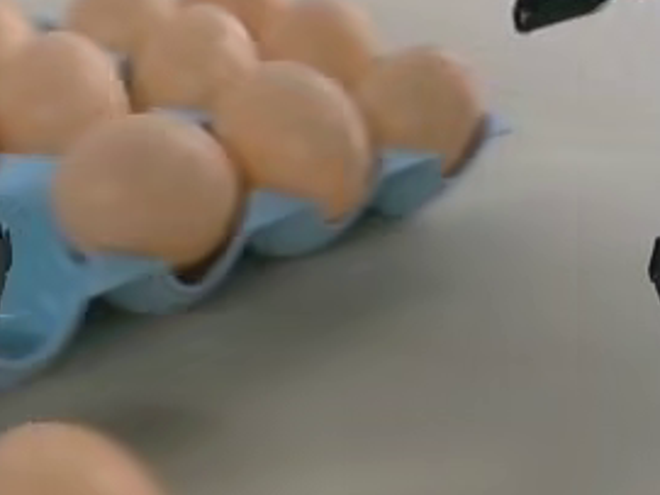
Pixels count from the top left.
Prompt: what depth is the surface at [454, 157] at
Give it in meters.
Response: I'd say 0.288 meters.

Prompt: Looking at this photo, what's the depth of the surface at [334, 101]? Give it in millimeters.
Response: It's roughly 262 millimeters from the lens.

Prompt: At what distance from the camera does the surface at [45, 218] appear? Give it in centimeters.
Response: Looks like 23.3 centimeters.

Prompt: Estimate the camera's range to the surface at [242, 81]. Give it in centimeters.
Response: I'd estimate 26.8 centimeters.

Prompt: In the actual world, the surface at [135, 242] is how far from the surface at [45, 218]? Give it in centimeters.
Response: Roughly 2.3 centimeters in a straight line.

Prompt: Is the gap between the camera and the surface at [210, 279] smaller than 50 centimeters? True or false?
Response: true

